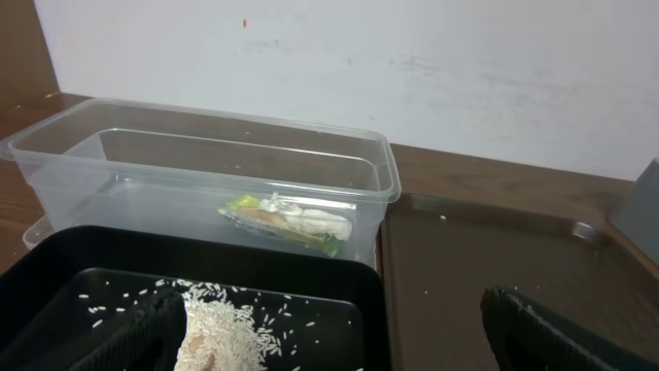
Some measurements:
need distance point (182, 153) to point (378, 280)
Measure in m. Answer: About 0.278 m.
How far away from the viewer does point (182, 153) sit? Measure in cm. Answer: About 40.0 cm.
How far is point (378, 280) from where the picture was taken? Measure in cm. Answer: About 27.2 cm.
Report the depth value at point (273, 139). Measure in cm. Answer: About 38.4 cm.
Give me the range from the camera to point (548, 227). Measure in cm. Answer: About 44.0 cm.
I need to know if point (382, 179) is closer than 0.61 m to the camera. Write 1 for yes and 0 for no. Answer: 1
